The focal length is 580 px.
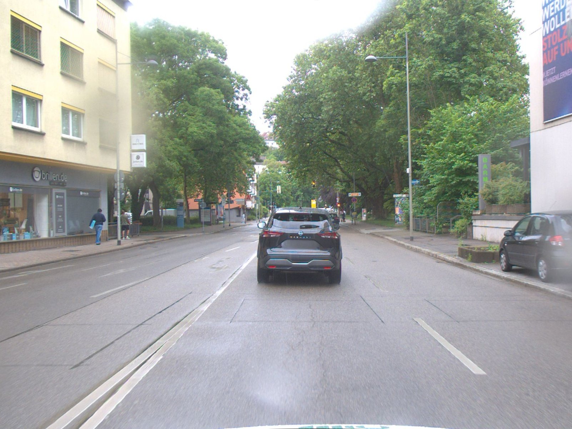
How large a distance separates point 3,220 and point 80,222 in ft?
11.6

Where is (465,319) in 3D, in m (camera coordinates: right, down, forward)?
(2.59, 1.44, 8.23)

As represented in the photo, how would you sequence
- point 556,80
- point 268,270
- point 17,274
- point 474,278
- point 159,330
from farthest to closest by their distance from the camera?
point 556,80 > point 17,274 > point 474,278 > point 268,270 > point 159,330

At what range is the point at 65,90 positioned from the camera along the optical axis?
2714 cm

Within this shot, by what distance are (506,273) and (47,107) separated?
20526 mm

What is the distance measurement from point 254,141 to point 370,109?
52.5ft

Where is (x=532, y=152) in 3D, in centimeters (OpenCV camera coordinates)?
(927, -224, 2124)

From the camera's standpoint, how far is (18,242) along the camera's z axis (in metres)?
25.2

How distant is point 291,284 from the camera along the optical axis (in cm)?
1201

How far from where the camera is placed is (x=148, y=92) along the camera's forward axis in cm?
4528

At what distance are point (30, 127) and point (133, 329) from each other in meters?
19.9

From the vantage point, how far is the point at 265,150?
2057 inches

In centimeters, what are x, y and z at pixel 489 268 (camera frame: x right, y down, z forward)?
(553, 139, 1544)

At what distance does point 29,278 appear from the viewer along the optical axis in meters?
15.6

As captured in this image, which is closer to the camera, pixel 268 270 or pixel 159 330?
pixel 159 330

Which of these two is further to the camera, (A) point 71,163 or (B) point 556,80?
(A) point 71,163

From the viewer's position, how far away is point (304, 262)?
11.4 meters

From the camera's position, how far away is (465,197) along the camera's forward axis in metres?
27.9

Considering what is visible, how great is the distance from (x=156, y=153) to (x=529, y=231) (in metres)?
30.5

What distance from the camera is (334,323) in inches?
312

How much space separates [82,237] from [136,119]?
39.2ft

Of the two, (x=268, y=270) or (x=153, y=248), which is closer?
(x=268, y=270)

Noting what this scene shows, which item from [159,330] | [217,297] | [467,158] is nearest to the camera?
[159,330]
